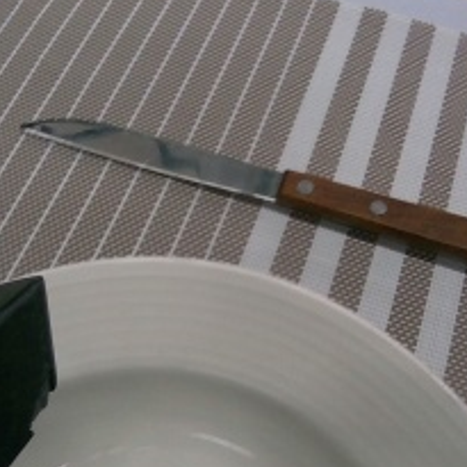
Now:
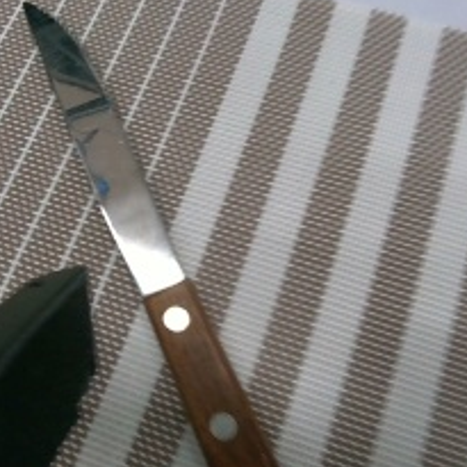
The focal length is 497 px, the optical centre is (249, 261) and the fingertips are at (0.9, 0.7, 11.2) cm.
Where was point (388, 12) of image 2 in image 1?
[422, 21]
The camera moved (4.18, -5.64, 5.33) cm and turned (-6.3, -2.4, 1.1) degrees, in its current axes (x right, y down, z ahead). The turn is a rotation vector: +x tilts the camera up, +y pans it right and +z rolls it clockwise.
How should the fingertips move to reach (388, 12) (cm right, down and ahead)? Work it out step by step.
In image 1: (422, 21)
Lens distortion: small
Corrected for the turn = (422, 21) rotated by (6.3, 2.4, -1.1) degrees = (452, -59)
Shift in y = -59 - 12 = -71 px
Pixels from centre = -59 - 261 = -320 px
Depth = (focal length * move down - pixels from centre * move ahead) / shift = (497 * (-5.64) - (-320) * 5.33) / (-71) = (-2803.08 - (-1705.6)) / (-71) = -1097.48 / (-71) = 15.5 cm
Right of the camera = (x - centre x) * depth / focal length = (388 - 249) * 15.5 / 497 = 4.3 cm
Down from the camera = (y - centre y) * depth / focal length = (12 - 261) * 15.5 / 497 = -7.8 cm
From the fingertips = (right, down, depth) - fingertips = (4.3, -7.8, 15.5) - (0.9, 0.7, 11.2) = (3.4, -8.5, 4.3) cm
Is that point where the fingertips would close? no
